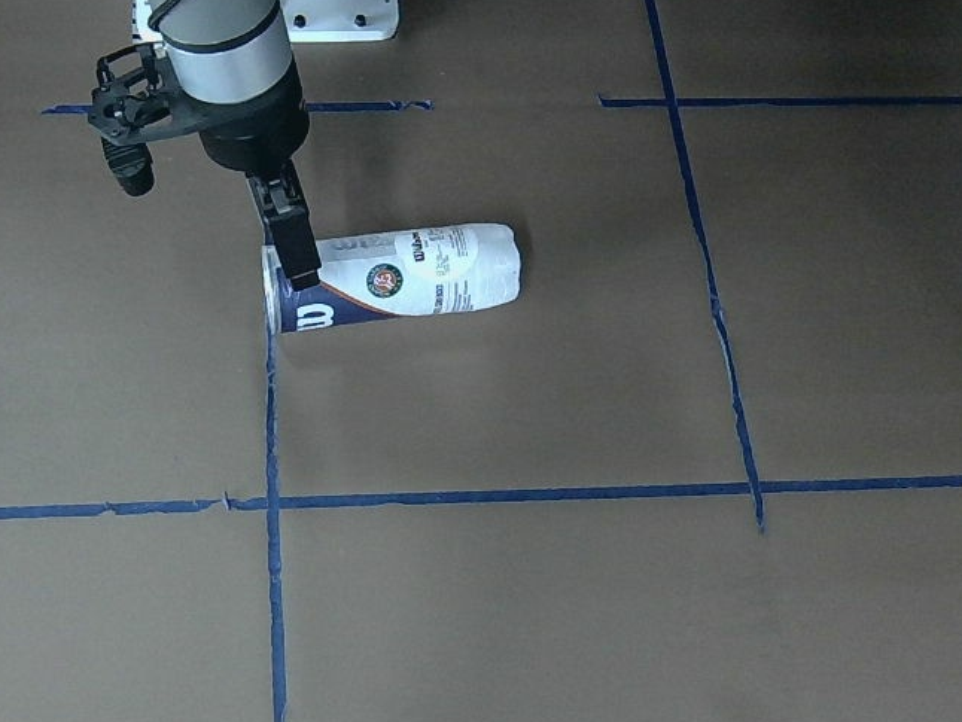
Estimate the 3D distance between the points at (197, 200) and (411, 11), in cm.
30.7
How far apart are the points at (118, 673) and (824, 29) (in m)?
0.936
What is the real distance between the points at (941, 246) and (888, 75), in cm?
20.7
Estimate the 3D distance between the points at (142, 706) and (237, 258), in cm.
39.0
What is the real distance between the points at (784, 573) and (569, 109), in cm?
48.0
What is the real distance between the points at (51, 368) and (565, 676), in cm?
48.9
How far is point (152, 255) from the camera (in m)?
0.919
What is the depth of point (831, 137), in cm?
101.2
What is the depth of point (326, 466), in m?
0.846
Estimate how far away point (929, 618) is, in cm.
81.6
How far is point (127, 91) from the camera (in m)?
0.665
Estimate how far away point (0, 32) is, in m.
1.012
